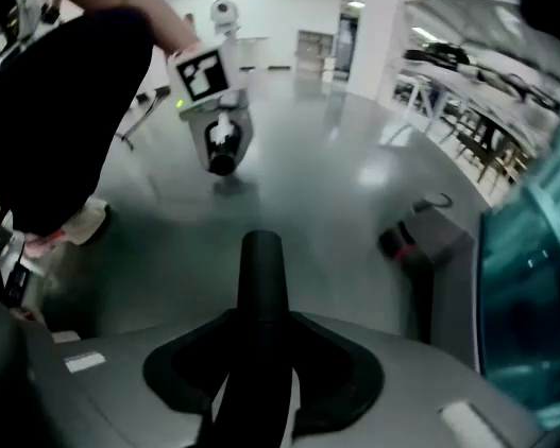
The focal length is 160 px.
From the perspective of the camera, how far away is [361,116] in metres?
0.57

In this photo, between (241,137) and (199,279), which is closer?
(199,279)

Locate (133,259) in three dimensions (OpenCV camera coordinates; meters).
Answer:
(-0.217, 0.052, 0.181)

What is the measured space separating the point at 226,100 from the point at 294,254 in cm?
21.5

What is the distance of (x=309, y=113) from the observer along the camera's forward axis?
1.779 ft

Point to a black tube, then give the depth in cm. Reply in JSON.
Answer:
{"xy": [261, 285], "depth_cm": 10.3}

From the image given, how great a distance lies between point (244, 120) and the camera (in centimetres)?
22.1

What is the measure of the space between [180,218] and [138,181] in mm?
210

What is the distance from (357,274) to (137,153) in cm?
66.8

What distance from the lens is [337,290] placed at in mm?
171

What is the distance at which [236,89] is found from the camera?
0.16m

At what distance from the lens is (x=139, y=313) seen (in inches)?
5.44

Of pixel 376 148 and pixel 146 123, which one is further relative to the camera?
pixel 146 123

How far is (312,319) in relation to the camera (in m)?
0.09

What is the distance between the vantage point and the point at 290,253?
0.650ft

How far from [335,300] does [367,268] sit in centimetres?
6.2

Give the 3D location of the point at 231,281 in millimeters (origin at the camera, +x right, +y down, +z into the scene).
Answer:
(-56, 67, 174)

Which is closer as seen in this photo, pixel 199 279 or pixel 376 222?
pixel 199 279
